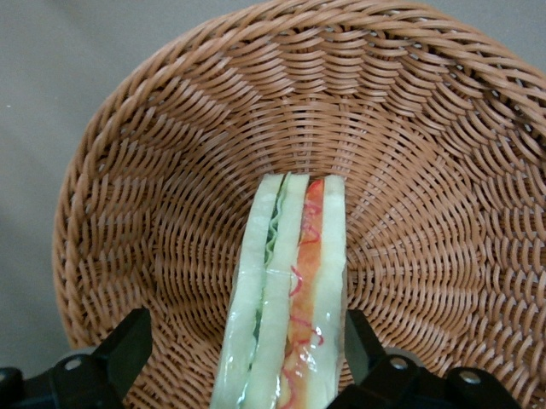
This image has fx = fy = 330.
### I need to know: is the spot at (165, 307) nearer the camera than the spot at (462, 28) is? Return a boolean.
false

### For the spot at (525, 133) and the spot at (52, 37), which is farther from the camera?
The spot at (52, 37) sits farther back.

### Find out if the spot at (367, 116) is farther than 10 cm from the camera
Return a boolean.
true

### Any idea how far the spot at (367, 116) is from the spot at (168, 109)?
Just about 11.3 cm.

